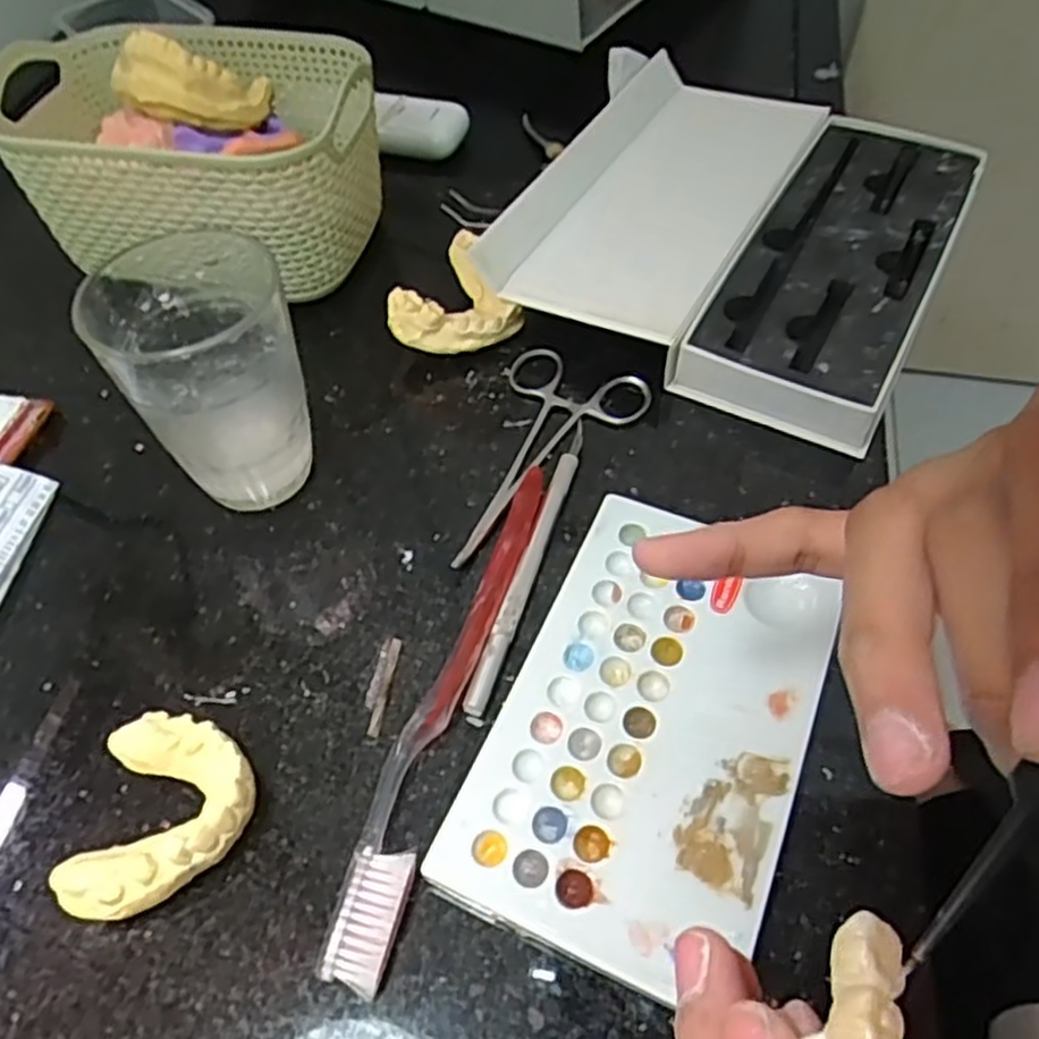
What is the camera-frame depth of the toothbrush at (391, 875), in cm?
27.9
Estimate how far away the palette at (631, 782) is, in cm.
26.8
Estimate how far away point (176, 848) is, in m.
0.245
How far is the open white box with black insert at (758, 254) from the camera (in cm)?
40.4
